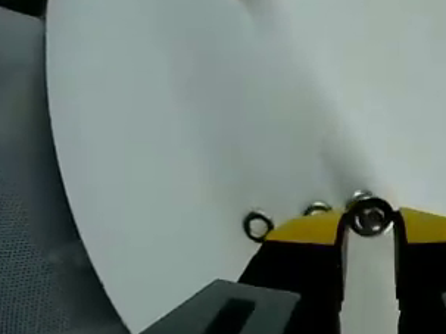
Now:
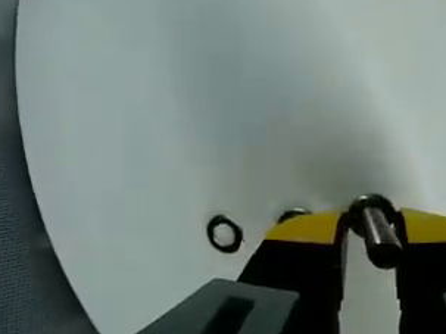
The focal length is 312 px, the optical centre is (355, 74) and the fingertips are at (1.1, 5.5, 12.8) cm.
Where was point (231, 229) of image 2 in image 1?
[264, 222]
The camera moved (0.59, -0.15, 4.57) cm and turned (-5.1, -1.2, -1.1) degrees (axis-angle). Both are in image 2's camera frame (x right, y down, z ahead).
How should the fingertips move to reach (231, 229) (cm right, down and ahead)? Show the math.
Same point in image 1: (264, 222)
Lens distortion: large, but it mostly cancels out here
With the camera's turn undone = (264, 222) rotated by (5.1, 1.2, 1.1) degrees = (272, 187)
Disparity in y = 187 - 229 = -42 px
Pixels from centre = 187 - 74 = 113 px
Depth = (focal length · move down - pixels from centre · move ahead) / disparity = (312 · (-0.15) - 113 · 4.57) / (-42) = (-46.8 - 516.41) / (-42) = -563.21 / (-42) = 13.4 cm
Right of the camera ≈ -6.3 cm
Down from the camera ≈ 7.8 cm
From the fingertips = (right, down, depth) - fingertips = (-6.3, 7.8, 13.4) - (1.1, 5.5, 12.8) = (-7.4, 2.3, 0.6) cm
If I closed now, would that point be between the fingertips? no
